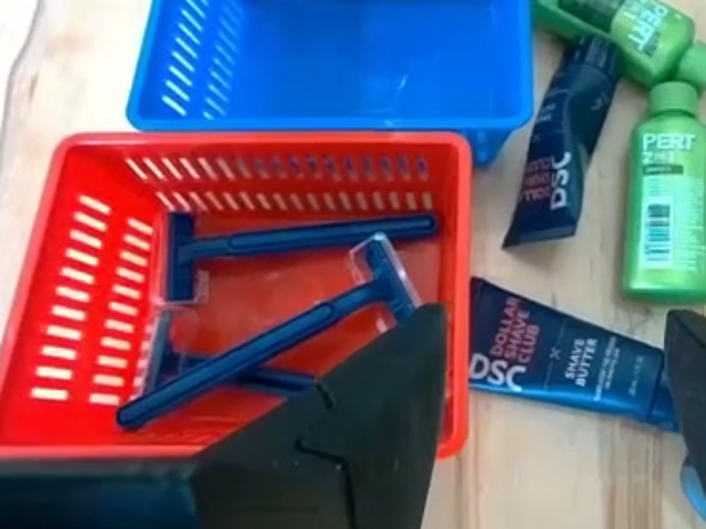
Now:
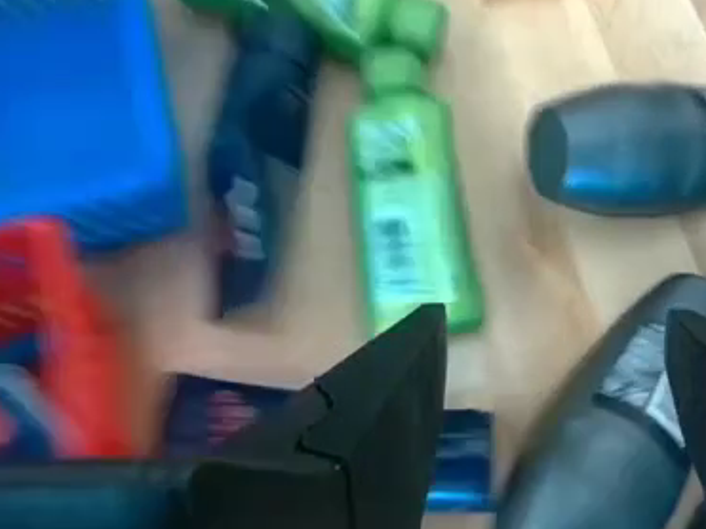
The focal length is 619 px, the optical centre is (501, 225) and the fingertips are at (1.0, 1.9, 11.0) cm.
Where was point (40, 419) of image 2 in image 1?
[401, 279]
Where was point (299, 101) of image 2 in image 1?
[604, 105]
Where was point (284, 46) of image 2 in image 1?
[602, 63]
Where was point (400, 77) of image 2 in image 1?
[682, 104]
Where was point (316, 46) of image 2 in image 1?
[621, 69]
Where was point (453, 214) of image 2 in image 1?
out of view
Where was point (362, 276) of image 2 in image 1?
[629, 241]
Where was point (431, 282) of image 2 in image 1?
[682, 257]
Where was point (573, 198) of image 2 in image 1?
out of view
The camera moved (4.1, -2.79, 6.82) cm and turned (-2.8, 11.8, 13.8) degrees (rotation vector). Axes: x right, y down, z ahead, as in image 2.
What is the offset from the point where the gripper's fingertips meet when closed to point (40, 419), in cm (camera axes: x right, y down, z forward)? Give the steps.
In image 1: (401, 279)
Lens distortion: small
Corrected for the turn = (401, 279) rotated by (2.8, -11.8, -13.8) degrees = (279, 290)
Parallax in x = 279 − 40 = 239 px
Pixels from centre = 279 − 501 = -222 px
Depth = (focal length × move right − pixels from centre × move ahead) / parallax = (619 × 4.1 − (-222) × 6.82) / 239 = (2537.9 − (-1514.04)) / 239 = 4051.94 / 239 = 17.0 cm
Right of the camera ≈ -12.9 cm
Down from the camera ≈ 5.4 cm
Offset = (right, down, depth) − fingertips = (-12.9, 5.4, 17.0) − (1.0, 1.9, 11.0) = (-13.9, 3.5, 6.0) cm
Between the fingers? no
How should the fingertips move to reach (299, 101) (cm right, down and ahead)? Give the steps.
In image 1: (604, 105)
Lens distortion: small
Corrected for the turn = (604, 105) rotated by (2.8, -11.8, -13.8) degrees = (442, 69)
Parallax in x = 442 − 299 = 143 px
Pixels from centre = 442 − 501 = -59 px
Depth = (focal length × move right − pixels from centre × move ahead) / parallax = (619 × 4.1 − (-59) × 6.82) / 143 = (2537.9 − (-402.38)) / 143 = 2940.28 / 143 = 20.6 cm
Right of the camera = (x − centre x) × depth / focal length = (299 − 501) × 20.6 / 619 = -6.7 cm
Down from the camera = (y − centre y) × depth / focal length = (101 − 225) × 20.6 / 619 = -4.1 cm
Offset = (right, down, depth) − fingertips = (-6.7, -4.1, 20.6) − (1.0, 1.9, 11.0) = (-7.7, -6.0, 9.6) cm
Between the fingers? no
